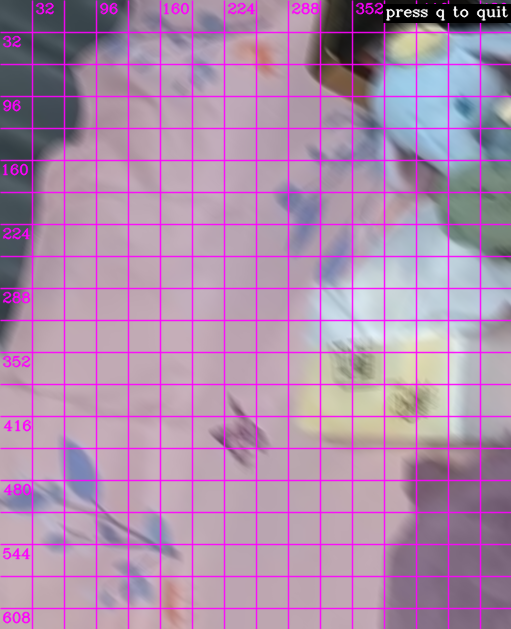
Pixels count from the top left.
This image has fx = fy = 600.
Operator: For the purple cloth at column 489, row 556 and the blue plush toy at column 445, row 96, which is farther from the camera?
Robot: The blue plush toy
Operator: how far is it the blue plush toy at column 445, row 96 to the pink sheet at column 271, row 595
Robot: Approximately 340 millimeters
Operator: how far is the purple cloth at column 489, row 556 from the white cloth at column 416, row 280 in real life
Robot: Approximately 126 millimeters
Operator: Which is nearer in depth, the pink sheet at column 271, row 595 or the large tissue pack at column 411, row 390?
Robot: The large tissue pack
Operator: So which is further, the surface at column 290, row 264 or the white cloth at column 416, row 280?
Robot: The surface at column 290, row 264
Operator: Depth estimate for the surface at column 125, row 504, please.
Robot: Approximately 581 millimeters
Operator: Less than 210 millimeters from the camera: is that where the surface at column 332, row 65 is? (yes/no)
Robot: No
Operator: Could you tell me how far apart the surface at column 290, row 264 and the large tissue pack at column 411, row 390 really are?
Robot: Approximately 263 millimeters
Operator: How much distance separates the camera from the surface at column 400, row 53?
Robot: Approximately 253 millimeters
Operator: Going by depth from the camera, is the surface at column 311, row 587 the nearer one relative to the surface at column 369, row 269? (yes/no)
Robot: No
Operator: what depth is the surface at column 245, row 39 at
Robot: Approximately 675 millimeters
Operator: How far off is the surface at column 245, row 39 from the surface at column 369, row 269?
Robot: Approximately 488 millimeters
